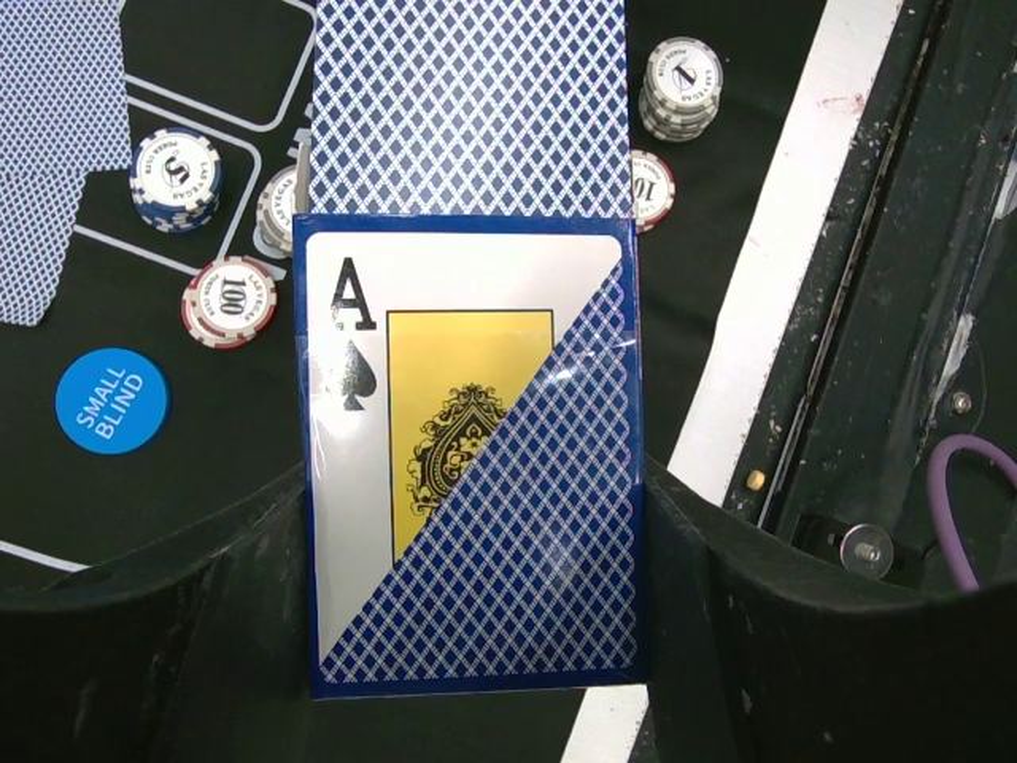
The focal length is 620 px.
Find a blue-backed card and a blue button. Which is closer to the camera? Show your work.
Blue-backed card: pixel (469, 104), depth ≈ 12.0 cm
Blue button: pixel (112, 402), depth ≈ 29.3 cm
Compare the depths: 12.0 < 29.3
Closer to the camera: blue-backed card
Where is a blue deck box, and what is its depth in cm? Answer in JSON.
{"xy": [525, 526], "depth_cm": 11.6}
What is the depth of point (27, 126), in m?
0.298
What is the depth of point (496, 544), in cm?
11.5
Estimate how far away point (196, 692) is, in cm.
7.3
